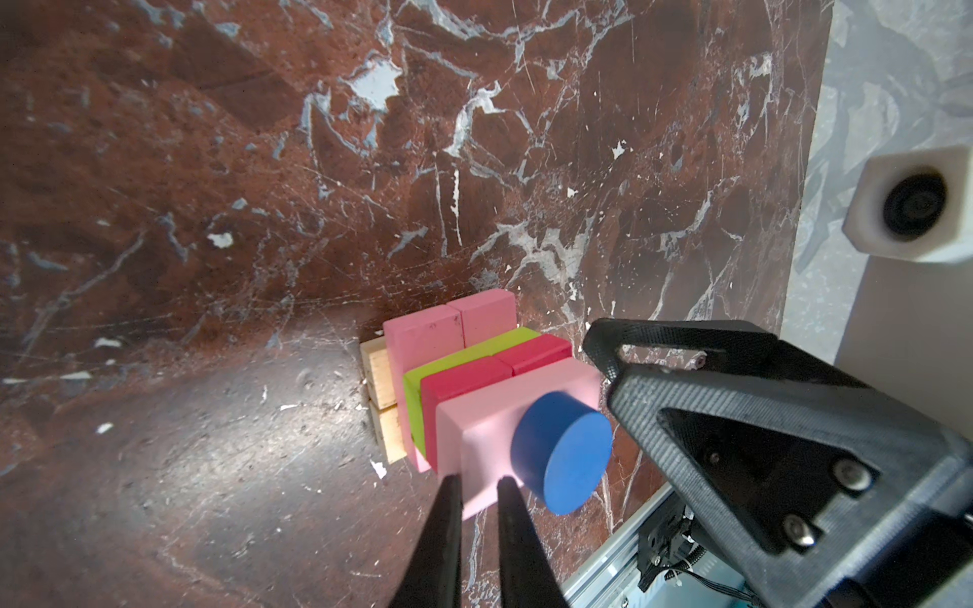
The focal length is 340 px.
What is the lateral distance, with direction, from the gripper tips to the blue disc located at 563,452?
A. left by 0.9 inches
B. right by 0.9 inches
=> B
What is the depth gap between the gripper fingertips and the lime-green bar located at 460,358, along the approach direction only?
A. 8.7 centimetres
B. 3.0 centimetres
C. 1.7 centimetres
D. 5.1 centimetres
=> D
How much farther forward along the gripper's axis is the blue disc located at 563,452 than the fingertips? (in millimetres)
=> 5 millimetres
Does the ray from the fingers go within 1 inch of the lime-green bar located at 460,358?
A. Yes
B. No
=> A
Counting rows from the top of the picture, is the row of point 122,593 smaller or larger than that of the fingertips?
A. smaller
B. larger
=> B
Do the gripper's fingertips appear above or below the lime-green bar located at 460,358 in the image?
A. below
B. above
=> A
